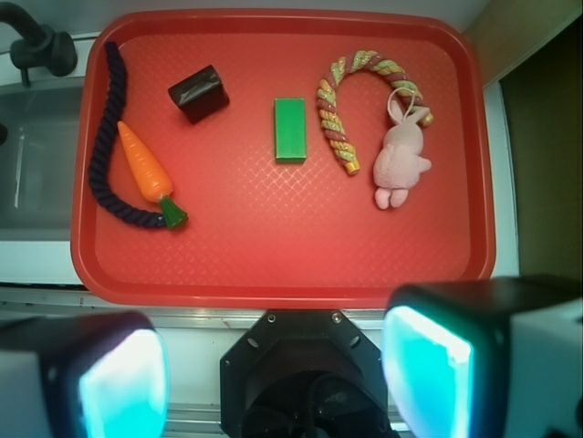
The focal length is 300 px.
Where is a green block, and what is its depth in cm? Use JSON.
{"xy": [290, 130], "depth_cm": 28.1}
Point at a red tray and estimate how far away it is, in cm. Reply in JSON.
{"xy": [275, 265], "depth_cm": 28.7}
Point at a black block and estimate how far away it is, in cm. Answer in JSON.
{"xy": [199, 94], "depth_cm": 26.1}
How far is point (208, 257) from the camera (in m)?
0.288
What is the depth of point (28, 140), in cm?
30.1
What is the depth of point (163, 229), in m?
0.289
